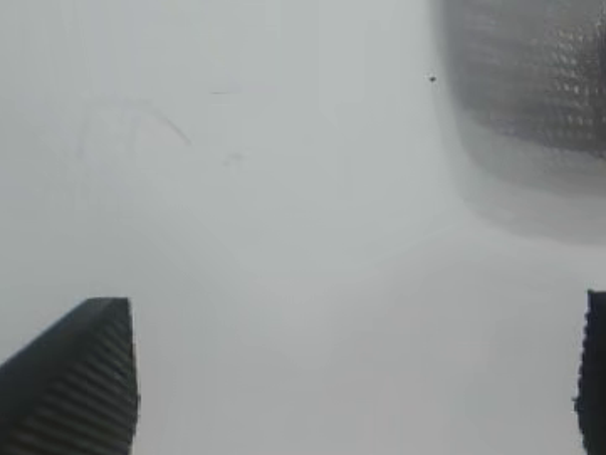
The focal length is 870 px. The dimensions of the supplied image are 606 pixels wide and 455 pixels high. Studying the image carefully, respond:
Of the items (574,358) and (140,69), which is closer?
(574,358)

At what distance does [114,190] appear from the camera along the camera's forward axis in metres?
0.421

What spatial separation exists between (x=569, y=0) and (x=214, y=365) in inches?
11.92

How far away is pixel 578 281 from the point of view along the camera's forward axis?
397 mm

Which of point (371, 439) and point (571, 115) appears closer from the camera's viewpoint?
point (371, 439)

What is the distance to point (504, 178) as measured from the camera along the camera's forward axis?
0.429 meters

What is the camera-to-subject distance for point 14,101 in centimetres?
44.9

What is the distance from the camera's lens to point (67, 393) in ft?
0.321

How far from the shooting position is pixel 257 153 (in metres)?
0.435

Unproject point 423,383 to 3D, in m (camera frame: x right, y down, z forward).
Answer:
(0.051, 0.066, 0.370)

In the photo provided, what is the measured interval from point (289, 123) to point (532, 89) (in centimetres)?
13.5

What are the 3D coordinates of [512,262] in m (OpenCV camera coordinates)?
(0.098, 0.017, 0.402)

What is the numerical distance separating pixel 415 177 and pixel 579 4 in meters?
0.170

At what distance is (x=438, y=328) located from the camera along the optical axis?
1.260 ft

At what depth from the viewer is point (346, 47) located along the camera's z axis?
1.562 feet

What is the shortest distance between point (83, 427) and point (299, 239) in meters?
0.306

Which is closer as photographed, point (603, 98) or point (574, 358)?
point (574, 358)

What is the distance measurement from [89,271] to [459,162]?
18.4 cm

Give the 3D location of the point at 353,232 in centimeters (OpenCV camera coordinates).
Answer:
(2.4, 0.2, 41.0)

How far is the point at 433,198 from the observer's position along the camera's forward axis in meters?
0.421

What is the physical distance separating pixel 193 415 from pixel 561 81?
0.263m
